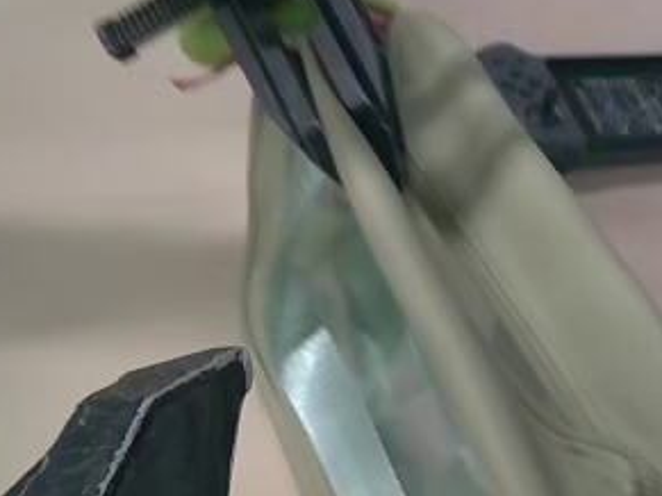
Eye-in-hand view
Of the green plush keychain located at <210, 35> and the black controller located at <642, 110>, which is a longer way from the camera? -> The black controller is farther.
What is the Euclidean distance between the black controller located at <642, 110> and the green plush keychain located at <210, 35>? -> Roughly 0.316 m.
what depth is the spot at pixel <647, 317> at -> Maybe 0.254 m.
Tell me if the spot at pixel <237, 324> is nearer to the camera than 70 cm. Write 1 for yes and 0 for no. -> 1
